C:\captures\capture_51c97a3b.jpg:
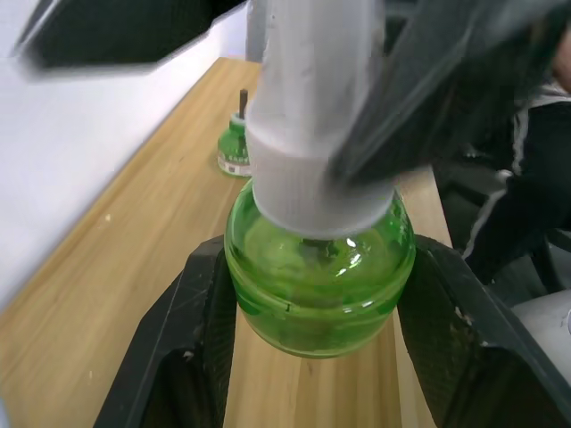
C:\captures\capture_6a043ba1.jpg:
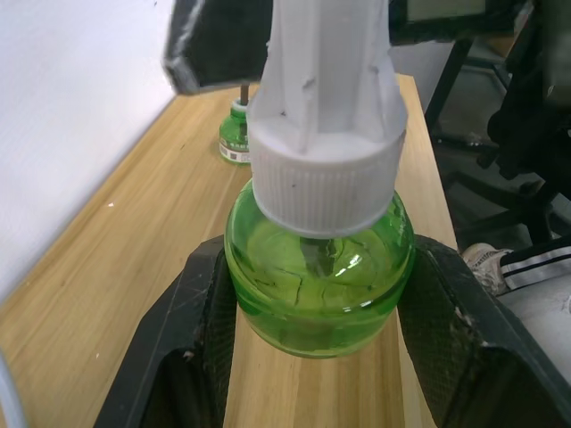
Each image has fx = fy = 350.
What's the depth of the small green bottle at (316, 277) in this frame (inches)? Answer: 2.7
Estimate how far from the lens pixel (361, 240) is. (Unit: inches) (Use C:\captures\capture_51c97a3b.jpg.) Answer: 2.7
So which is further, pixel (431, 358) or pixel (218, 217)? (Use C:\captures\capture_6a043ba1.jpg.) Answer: pixel (218, 217)
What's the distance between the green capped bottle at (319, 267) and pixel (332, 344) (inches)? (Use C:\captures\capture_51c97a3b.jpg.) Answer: 0.8
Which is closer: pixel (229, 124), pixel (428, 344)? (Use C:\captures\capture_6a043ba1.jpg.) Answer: pixel (428, 344)
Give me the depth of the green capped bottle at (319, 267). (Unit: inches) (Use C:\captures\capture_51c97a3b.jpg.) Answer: 2.6
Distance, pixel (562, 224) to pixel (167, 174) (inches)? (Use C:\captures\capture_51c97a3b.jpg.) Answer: 37.5
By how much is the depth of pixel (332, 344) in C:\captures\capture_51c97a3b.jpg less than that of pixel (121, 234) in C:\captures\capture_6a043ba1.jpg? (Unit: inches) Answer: 6.2
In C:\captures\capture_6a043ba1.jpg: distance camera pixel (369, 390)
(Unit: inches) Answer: 7.2
